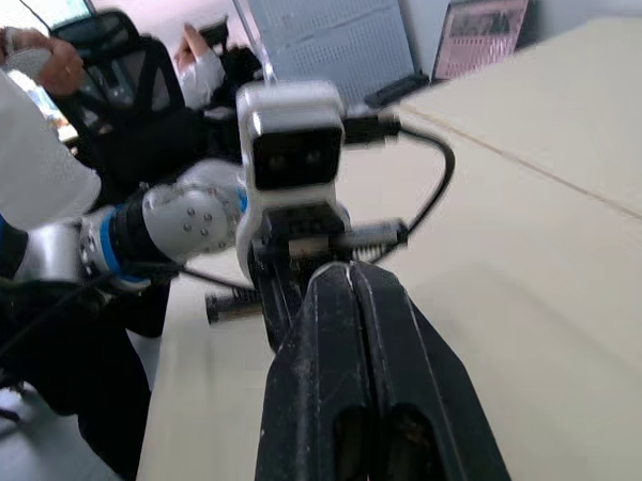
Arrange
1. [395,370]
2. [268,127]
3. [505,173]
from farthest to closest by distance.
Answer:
[505,173]
[268,127]
[395,370]

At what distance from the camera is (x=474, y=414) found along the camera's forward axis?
0.059 meters

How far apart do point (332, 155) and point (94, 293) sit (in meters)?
0.216

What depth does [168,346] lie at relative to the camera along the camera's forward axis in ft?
1.211

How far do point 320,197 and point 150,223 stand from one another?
13.7 centimetres

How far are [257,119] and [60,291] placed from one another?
0.212 metres

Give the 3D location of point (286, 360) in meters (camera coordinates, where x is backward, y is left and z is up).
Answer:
(-0.065, 0.005, -0.019)

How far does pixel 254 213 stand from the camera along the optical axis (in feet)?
0.647

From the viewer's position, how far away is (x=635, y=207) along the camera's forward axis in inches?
12.83

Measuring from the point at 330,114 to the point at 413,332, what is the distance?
127mm

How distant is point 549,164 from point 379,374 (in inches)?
17.04

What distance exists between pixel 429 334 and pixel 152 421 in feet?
0.976

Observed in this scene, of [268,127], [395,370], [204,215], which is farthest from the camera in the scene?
[204,215]

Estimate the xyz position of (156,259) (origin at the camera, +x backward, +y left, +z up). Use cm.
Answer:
(-29.2, 11.6, -1.3)

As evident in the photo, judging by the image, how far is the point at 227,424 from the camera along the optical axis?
282 millimetres

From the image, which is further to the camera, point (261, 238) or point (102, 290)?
point (102, 290)

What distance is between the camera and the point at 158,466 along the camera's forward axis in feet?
0.877

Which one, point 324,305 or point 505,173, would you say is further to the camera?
point 505,173

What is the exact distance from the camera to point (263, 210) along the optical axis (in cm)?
19.6

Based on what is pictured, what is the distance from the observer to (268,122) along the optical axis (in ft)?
0.539

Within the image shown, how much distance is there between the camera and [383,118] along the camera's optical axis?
201 millimetres

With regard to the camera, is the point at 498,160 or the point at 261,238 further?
the point at 498,160

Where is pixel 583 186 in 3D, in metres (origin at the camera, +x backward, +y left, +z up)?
(-0.372, -0.234, 0.048)
